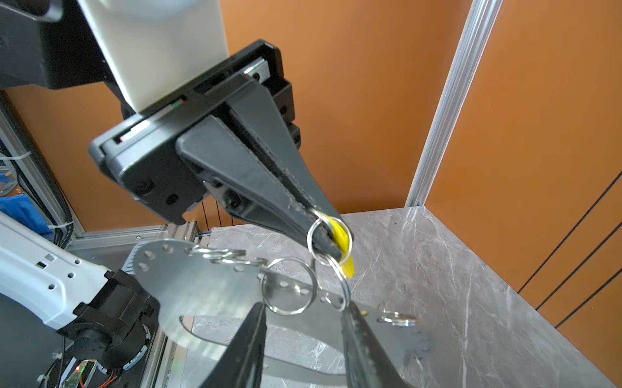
* **depth of pixel (x=489, y=32):** 0.515 metres
* **depth of pixel (x=390, y=289):** 0.488 metres
* **depth of pixel (x=288, y=49):** 0.478 metres
* **depth of pixel (x=399, y=321):** 0.118 metres
* **depth of pixel (x=54, y=43):** 0.108 metres
